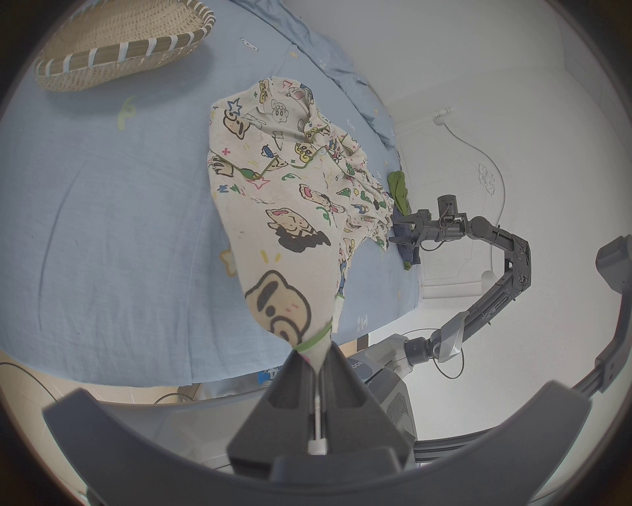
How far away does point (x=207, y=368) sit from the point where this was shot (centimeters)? 13.5
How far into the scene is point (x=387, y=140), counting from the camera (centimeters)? 81.8
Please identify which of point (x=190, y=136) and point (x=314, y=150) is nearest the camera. point (x=190, y=136)
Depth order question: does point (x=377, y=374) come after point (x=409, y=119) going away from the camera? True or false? false
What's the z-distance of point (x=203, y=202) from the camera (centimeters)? 16.0
